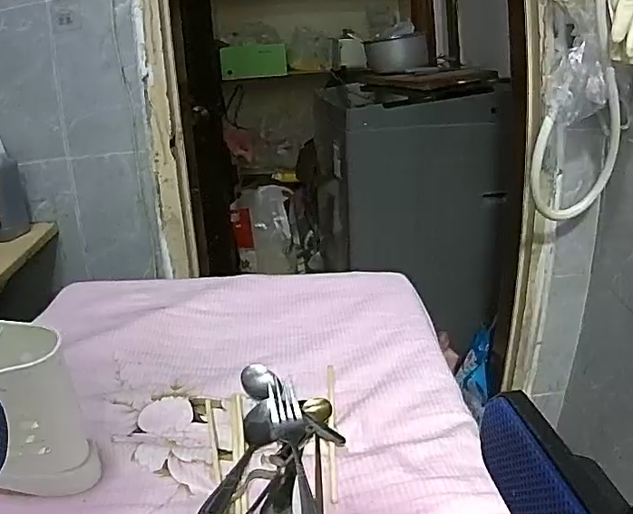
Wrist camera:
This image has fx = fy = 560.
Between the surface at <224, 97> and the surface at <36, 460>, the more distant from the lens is the surface at <224, 97>.
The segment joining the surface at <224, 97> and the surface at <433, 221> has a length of 116.5 centimetres.
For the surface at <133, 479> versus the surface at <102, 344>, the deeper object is the surface at <102, 344>.
